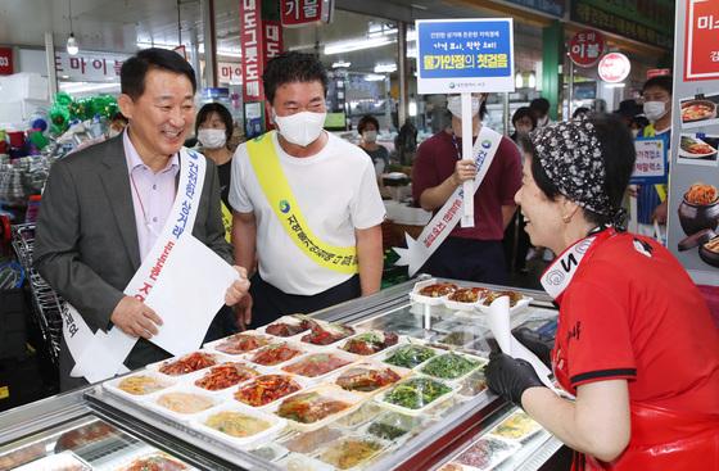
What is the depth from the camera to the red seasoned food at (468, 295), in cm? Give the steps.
Opposite edges: (448, 299), (489, 291)
Physical size parallel to the image plane ≈ 17.3 cm
Apparent size = √((489 − 448)² + (299 − 291)²) = 42 px
Focal length ≈ 630 px
Depth = focal length × physical size / apparent size = 630 × 17.3 / 42 = 259.5 cm
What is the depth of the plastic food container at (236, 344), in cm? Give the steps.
Opposite edges: (207, 345), (273, 339)
Physical size parallel to the image plane ≈ 22.4 cm
Apparent size = √((273 − 207)² + (345 − 339)²) = 66 px
Depth = focal length × physical size / apparent size = 630 × 22.4 / 66 = 213.8 cm
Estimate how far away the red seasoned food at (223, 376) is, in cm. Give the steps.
Opposite edges: (197, 386), (250, 366)
Physical size parallel to the image plane ≈ 16.4 cm
Apparent size = √((250 − 197)² + (386 − 366)²) = 57 px
Depth = focal length × physical size / apparent size = 630 × 16.4 / 57 = 181.3 cm
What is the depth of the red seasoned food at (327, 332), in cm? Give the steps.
Opposite edges: (301, 339), (354, 330)
Physical size parallel to the image plane ≈ 18.4 cm
Apparent size = √((354 − 301)² + (339 − 330)²) = 54 px
Depth = focal length × physical size / apparent size = 630 × 18.4 / 54 = 214.7 cm
